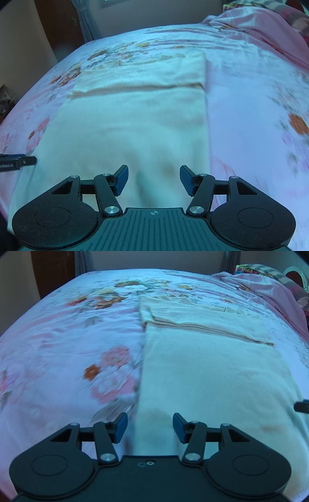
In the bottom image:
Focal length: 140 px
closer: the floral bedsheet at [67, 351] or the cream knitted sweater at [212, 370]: the cream knitted sweater
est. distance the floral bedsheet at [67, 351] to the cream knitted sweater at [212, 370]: 0.287 m
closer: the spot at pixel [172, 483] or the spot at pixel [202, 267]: the spot at pixel [172, 483]
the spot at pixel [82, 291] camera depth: 0.525 m
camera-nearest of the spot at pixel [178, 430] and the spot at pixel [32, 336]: the spot at pixel [178, 430]
